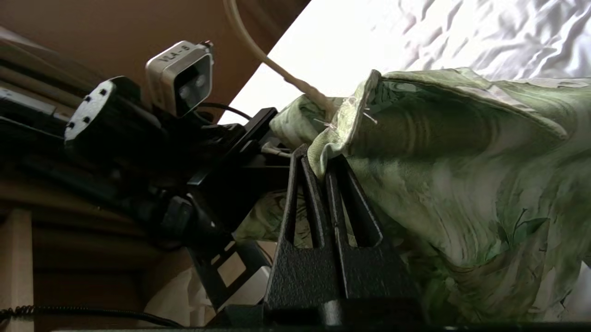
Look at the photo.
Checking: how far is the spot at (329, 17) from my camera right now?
Roughly 29.3 inches from the viewpoint.

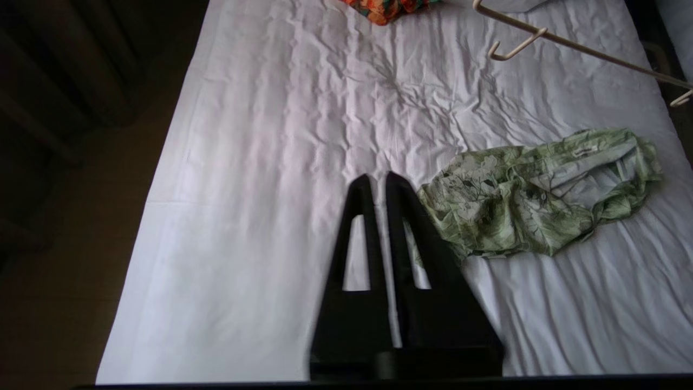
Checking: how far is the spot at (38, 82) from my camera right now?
Roughly 41.3 inches from the viewpoint.

